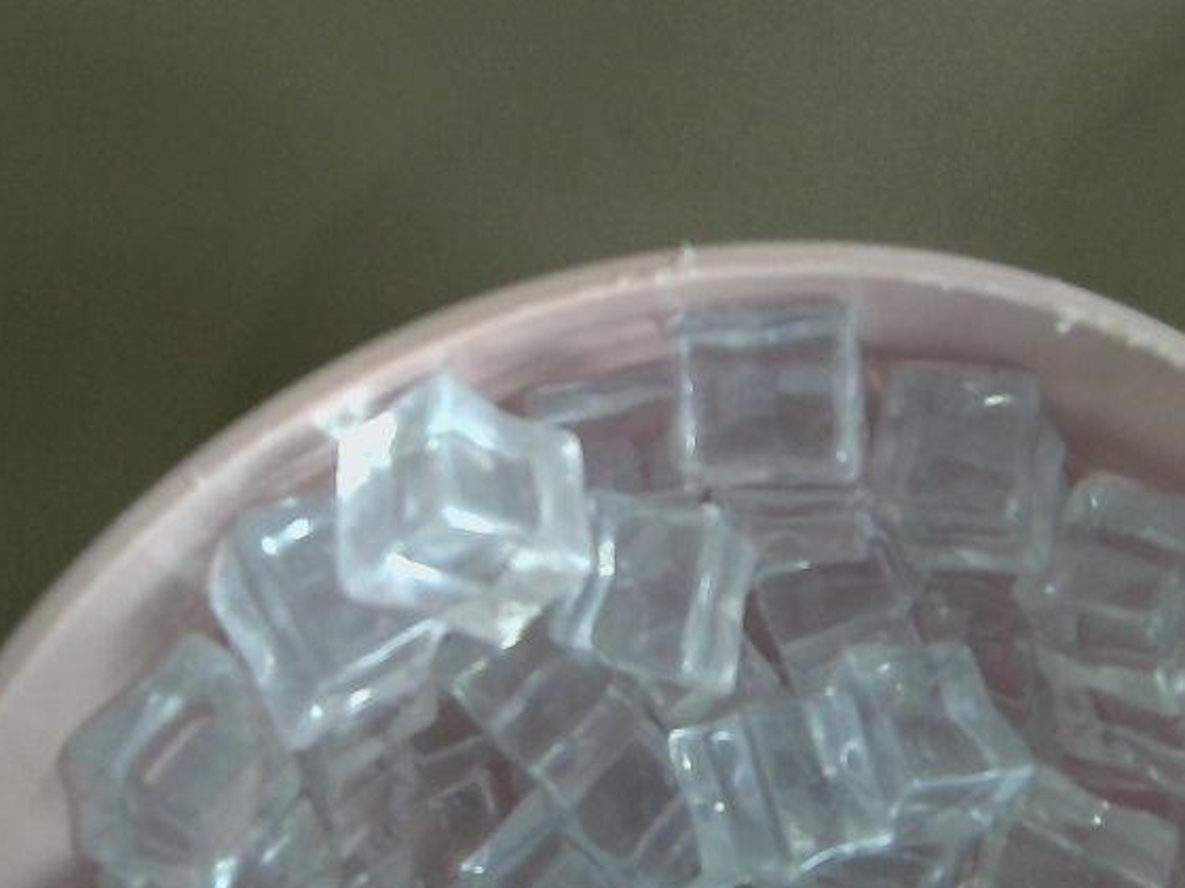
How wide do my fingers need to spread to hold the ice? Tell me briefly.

Just about 32 millimetres.

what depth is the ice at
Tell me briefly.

Depth: 116 millimetres.

